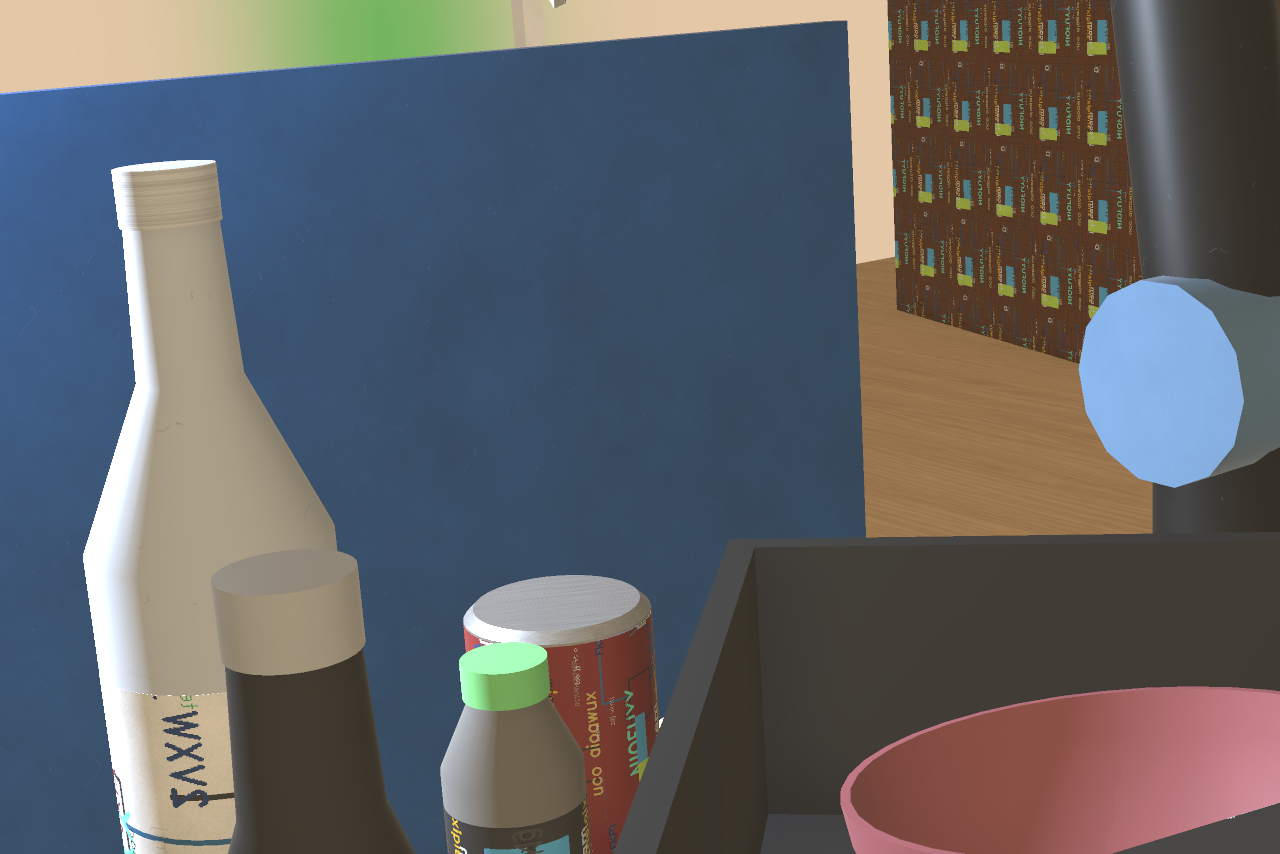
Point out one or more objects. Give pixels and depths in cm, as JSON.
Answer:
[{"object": "bottle", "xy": [182, 515], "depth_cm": 53.2}]

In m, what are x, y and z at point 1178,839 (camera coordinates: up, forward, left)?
(-0.094, 0.417, -0.123)

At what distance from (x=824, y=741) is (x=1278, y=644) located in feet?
0.601

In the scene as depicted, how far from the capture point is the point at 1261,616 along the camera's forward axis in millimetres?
714

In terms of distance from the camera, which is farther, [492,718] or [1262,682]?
[1262,682]

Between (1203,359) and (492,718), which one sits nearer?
(492,718)

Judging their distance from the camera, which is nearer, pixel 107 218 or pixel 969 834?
pixel 969 834

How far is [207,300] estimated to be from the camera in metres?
0.537

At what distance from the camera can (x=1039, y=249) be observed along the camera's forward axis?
4.873m

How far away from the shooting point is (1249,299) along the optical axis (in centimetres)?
73.5

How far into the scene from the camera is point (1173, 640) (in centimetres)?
72.2

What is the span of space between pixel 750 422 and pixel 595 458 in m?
0.122

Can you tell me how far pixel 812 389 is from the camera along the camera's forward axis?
1.218 meters

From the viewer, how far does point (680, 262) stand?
3.732 ft

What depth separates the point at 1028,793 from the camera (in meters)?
0.603

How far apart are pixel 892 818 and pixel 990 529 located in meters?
2.927

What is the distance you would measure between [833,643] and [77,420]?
0.418m

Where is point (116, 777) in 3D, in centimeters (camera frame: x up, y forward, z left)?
(-10.8, 56.4, 16.1)
